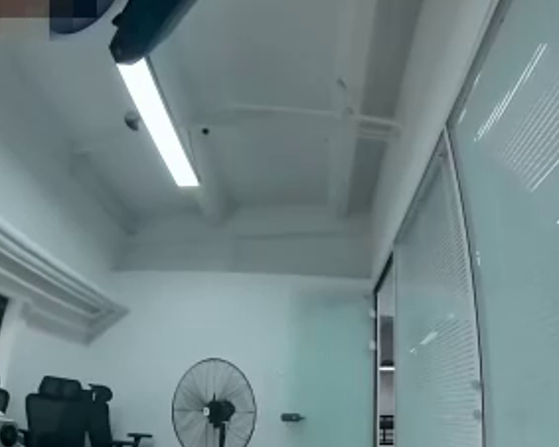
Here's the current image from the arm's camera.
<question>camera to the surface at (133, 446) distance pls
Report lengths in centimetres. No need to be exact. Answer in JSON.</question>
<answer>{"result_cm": 228}</answer>
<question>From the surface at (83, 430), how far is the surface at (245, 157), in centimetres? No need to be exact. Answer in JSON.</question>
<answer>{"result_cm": 292}</answer>
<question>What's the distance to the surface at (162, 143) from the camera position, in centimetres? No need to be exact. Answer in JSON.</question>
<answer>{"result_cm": 235}</answer>
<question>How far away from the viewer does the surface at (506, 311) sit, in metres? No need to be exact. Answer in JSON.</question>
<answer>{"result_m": 0.66}</answer>
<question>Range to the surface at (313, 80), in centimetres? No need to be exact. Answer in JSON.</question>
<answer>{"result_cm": 253}</answer>
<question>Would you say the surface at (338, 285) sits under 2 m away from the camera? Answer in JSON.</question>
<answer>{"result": false}</answer>
